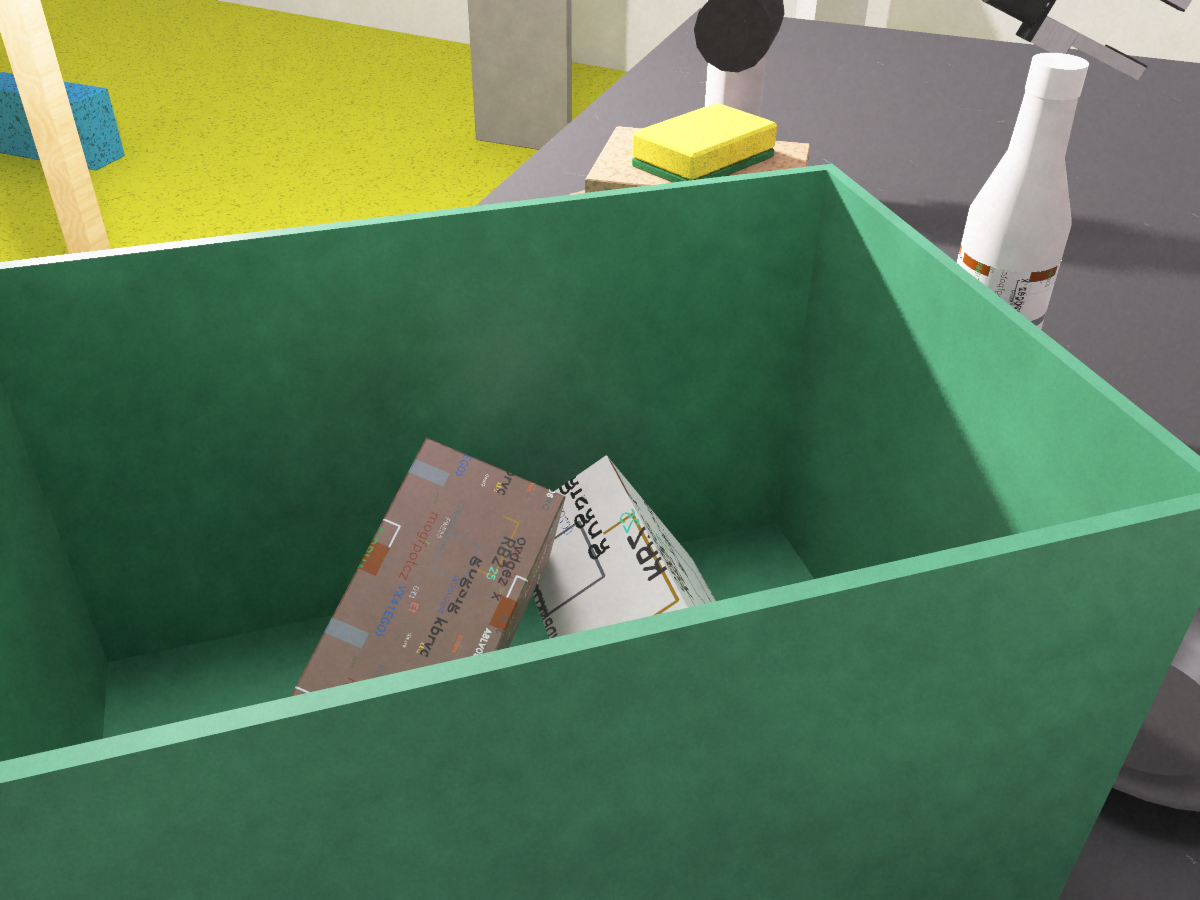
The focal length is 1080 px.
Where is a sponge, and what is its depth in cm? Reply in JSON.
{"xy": [703, 144], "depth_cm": 69.5}
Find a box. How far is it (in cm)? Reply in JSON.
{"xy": [439, 572], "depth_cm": 40.1}
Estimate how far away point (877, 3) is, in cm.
354.5
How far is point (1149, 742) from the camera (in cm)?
50.9
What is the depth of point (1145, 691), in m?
0.361
